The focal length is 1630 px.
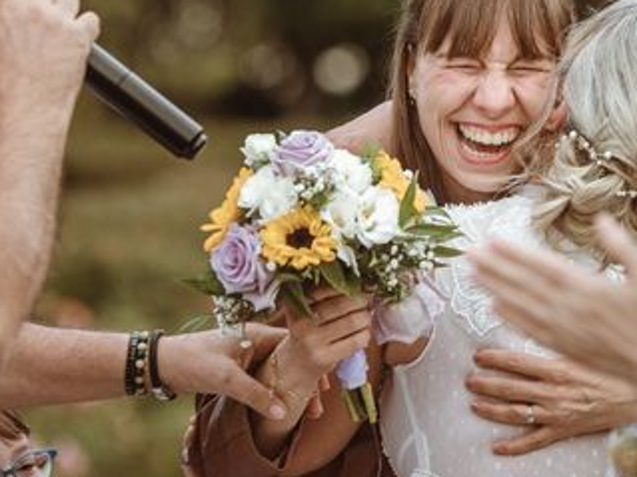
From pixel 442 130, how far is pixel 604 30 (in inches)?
18.4

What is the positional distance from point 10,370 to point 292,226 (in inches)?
27.2

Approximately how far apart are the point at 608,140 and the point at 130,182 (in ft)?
43.2

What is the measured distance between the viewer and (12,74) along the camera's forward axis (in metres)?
2.74

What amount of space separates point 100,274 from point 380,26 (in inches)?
679

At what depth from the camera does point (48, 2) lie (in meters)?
2.84

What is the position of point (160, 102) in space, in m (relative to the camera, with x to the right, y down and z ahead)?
(-0.30, -0.26, 3.06)

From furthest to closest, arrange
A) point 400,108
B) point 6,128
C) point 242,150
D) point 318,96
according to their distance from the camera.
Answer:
point 318,96 → point 400,108 → point 242,150 → point 6,128

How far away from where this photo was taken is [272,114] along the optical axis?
28.7 metres

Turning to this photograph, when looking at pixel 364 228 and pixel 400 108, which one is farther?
pixel 400 108

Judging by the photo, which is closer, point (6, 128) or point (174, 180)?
point (6, 128)

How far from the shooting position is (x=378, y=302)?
10.6 ft

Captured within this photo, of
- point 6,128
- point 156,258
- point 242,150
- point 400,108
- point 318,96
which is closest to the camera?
point 6,128

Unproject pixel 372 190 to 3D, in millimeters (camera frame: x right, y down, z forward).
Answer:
(103, -92, 3107)

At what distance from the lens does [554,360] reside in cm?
342

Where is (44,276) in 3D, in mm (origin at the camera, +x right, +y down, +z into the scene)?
(-438, 60, 2633)

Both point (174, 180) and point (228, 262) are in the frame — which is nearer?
point (228, 262)

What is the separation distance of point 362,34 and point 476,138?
25278mm

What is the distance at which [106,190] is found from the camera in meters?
15.4

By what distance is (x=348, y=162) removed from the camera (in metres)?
3.12

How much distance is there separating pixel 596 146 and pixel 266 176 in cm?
72

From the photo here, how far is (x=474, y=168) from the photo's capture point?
3704 mm

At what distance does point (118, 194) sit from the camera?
48.0 feet
